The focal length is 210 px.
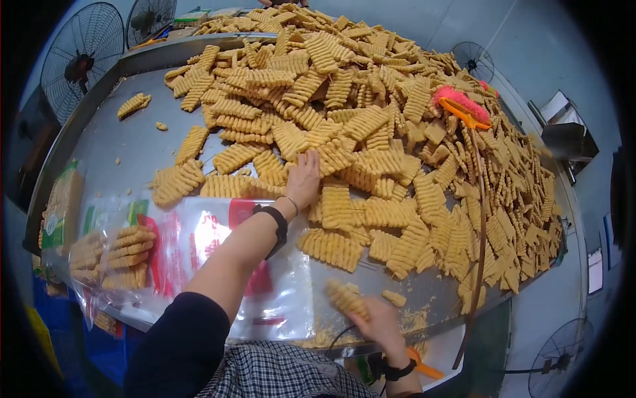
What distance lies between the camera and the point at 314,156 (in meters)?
0.496

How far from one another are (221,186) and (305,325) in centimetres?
40.8

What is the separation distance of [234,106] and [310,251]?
1.613ft

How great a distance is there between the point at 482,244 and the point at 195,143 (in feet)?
3.195

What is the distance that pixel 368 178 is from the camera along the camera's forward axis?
1.804 feet

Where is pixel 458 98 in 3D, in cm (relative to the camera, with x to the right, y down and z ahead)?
(54.7, -38.2, 57.6)

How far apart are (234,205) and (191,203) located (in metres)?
0.126

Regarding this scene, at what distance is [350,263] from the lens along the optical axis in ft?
1.596

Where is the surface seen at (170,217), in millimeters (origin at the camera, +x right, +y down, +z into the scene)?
(-387, 51, 440)

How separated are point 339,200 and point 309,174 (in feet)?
0.403

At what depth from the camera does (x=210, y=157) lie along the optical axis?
0.550 meters

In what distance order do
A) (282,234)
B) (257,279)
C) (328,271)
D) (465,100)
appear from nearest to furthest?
(282,234)
(257,279)
(328,271)
(465,100)

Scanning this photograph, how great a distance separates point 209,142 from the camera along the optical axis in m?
0.581

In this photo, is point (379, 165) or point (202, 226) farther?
point (379, 165)

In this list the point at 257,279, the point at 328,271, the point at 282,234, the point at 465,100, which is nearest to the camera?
the point at 282,234

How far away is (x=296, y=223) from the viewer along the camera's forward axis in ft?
1.710

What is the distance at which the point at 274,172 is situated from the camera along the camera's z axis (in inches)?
21.01

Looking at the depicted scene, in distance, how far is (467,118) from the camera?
1.988 feet

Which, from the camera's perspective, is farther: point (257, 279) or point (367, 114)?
point (367, 114)

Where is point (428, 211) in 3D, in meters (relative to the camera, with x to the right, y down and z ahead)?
(0.347, 0.041, 0.564)

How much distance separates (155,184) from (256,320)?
46.6 cm

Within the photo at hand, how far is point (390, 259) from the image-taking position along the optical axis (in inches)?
19.18

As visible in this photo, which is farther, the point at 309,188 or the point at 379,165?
the point at 379,165
